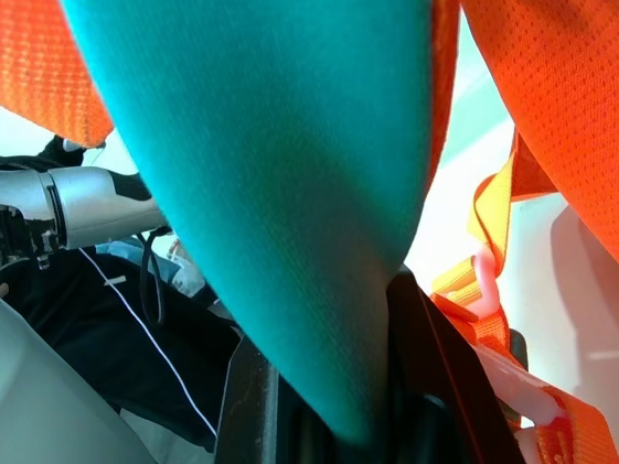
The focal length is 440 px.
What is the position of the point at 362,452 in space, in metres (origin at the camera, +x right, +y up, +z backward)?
(0.008, -0.031, -0.062)

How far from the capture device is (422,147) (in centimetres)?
6.0

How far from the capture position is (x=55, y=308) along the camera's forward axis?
2.722 ft

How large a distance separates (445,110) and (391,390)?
0.041 m

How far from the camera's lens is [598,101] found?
10.0 cm

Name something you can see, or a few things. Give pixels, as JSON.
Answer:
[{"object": "teal strap", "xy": [286, 179]}]

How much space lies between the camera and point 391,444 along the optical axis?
0.062 metres

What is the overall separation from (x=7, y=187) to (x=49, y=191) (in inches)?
1.04

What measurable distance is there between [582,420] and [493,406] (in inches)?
2.46

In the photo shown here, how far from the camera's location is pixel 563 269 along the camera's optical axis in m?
0.241

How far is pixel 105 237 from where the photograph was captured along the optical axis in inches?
13.49

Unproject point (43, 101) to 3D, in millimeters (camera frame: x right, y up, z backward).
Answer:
(-40, 20, -65)

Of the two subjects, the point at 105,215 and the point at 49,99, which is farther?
the point at 105,215

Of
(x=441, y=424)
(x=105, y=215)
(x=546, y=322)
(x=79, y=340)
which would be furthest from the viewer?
(x=79, y=340)

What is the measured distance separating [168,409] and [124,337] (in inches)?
6.56

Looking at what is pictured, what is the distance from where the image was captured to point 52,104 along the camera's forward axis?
0.213ft

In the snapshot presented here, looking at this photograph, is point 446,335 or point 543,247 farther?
point 543,247

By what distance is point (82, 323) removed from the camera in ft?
2.791
